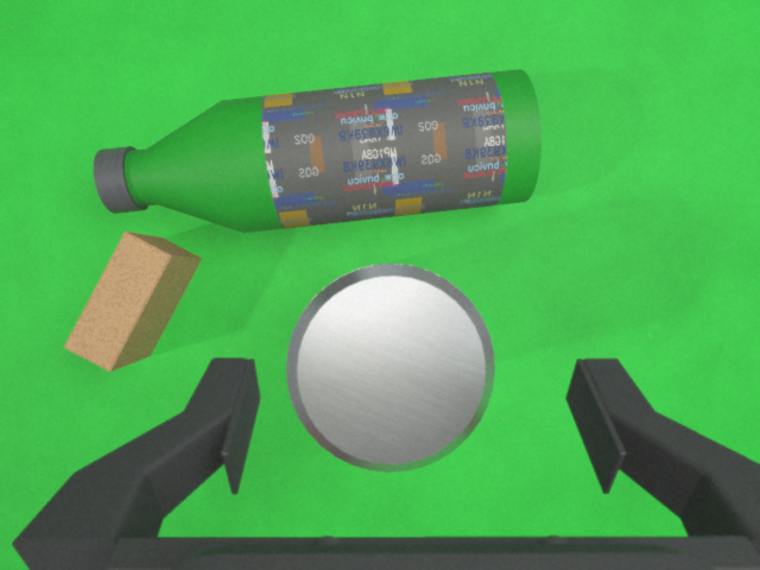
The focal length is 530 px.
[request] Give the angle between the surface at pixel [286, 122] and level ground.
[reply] 19°.
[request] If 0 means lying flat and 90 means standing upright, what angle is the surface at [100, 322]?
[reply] 0°.
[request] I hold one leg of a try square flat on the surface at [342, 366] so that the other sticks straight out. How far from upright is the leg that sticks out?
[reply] 0°.
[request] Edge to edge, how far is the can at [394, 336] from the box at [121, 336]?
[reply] 2.7 inches.
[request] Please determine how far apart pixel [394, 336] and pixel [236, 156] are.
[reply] 4.4 inches.
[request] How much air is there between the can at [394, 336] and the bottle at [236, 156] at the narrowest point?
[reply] 0.9 inches.
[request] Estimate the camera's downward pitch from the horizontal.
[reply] 88°.
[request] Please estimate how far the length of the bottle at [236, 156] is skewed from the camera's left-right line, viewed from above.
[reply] 6°.
